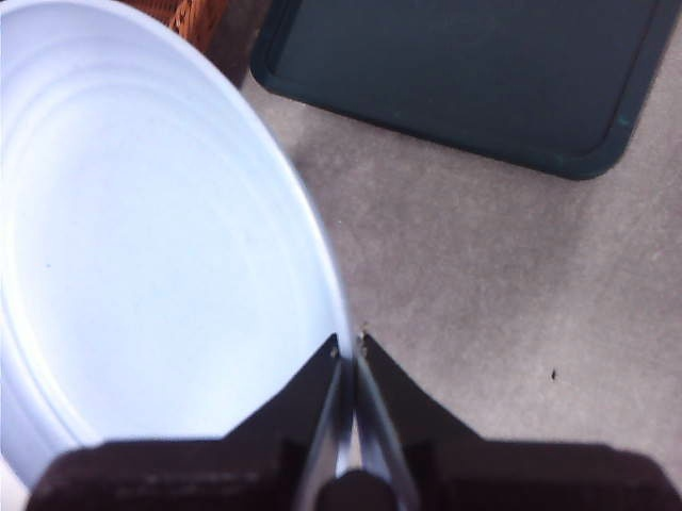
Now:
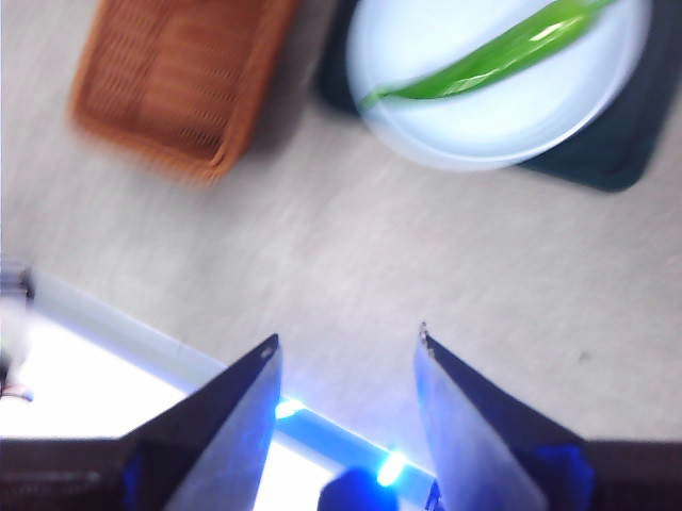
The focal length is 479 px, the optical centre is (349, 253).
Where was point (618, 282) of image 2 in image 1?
[593, 280]
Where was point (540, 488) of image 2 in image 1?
on the gripper
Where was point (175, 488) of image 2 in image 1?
on the gripper
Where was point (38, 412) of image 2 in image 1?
out of view
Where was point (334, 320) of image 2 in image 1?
hidden
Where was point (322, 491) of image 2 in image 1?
out of view
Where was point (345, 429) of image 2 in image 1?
hidden
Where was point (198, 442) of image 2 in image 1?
on the gripper
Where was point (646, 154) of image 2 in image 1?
[619, 133]
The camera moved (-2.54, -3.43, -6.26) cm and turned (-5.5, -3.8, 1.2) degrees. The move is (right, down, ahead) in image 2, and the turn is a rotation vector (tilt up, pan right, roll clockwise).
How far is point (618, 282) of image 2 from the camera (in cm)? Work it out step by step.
Match in image 1: (593, 280)
Lens distortion: small
Without the rotation = (593, 280) rotated by (5.5, 3.8, -1.2) degrees = (634, 228)
Disparity in y = 228 − 282 = -54 px
Pixels from centre = 228 − 253 = -25 px
Depth = (focal length × move down − pixels from centre × move ahead) ÷ disparity = (479 × (-3.43) − (-25) × (-6.26)) ÷ (-54) = (-1642.97 − 156.5) ÷ (-54) = -1799.47 ÷ (-54) = 33.3 cm
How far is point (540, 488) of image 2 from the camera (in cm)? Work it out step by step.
Match in image 1: it moves with the camera, so can't triangulate
Depth ≈ 6.7 cm
